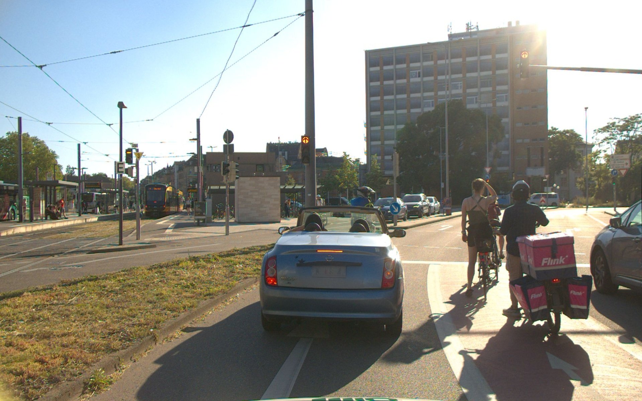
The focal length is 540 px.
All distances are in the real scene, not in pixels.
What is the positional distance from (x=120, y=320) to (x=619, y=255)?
7.41 meters

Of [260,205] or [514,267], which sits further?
[260,205]

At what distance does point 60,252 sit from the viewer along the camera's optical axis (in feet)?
57.5

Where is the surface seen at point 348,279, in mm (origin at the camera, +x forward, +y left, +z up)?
(5727, -232, -835)

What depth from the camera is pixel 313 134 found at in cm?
1643

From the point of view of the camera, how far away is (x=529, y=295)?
6.10 meters

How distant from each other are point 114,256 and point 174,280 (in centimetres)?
708

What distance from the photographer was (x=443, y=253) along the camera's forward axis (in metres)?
15.1

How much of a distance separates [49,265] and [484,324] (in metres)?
11.2

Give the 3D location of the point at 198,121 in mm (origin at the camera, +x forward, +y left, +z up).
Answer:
(39188, 9295, 5229)

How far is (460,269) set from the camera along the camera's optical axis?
11.9 meters

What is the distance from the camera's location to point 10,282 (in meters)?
10.6

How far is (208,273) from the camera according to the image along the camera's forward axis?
993cm

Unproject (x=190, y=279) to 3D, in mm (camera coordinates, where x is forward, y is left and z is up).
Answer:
(9207, 2313, -1343)

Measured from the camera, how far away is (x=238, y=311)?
7.21 metres

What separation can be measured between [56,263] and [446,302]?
34.8 feet

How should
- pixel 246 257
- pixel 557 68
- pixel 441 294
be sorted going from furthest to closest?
1. pixel 557 68
2. pixel 246 257
3. pixel 441 294

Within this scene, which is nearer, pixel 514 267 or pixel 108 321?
pixel 108 321

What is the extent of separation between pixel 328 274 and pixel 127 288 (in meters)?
3.82

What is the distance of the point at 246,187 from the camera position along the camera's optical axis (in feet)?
113

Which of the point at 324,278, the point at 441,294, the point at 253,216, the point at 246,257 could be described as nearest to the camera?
the point at 324,278

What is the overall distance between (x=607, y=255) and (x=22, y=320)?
8.66 metres

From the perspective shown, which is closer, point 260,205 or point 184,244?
point 184,244
